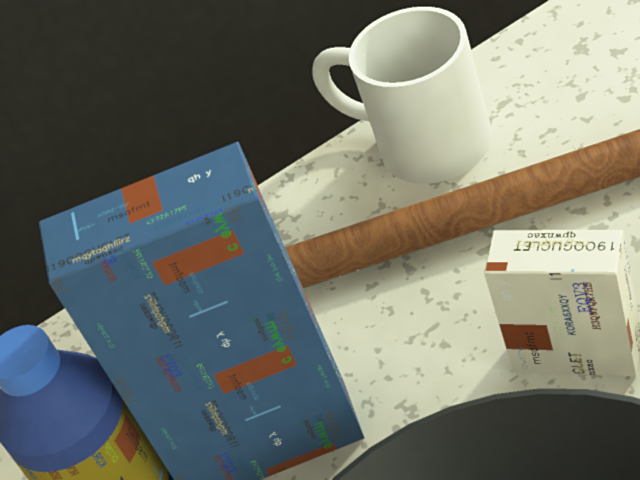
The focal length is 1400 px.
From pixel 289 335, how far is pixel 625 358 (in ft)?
0.54

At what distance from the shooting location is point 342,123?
4.024 feet

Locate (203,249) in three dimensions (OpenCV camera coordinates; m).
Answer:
(-0.049, 0.004, 0.584)

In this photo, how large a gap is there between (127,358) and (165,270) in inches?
2.07

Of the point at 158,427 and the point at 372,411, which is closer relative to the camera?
the point at 158,427

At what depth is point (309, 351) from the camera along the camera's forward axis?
642 mm

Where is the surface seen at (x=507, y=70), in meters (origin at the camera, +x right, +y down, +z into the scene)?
(0.115, -0.104, 0.852)

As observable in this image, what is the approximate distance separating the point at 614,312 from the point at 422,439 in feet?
0.35

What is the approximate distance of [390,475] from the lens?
2.089 ft

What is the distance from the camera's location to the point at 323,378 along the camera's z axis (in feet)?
2.16

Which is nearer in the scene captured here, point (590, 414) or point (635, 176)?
point (590, 414)

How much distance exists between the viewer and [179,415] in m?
0.65

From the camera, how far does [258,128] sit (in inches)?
46.49

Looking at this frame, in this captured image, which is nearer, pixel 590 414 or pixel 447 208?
pixel 590 414

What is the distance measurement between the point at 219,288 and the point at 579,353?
7.31 inches

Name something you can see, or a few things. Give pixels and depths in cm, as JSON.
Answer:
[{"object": "mug", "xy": [419, 112], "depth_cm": 76.5}, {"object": "bottle", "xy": [67, 415], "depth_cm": 62.5}]

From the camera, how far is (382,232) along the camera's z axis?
75.5 cm

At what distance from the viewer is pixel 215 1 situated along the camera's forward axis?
1090mm
